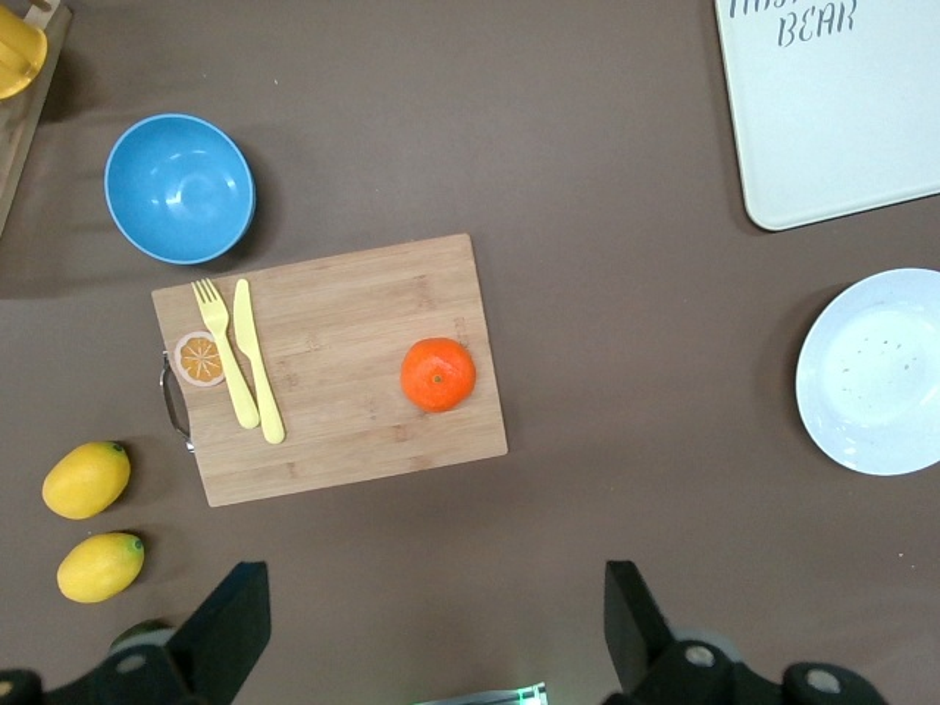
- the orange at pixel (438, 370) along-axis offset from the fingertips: 37.9cm.
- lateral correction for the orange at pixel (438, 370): Left by 2.5cm.
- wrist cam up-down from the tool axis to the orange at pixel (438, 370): Up by 1.8cm.
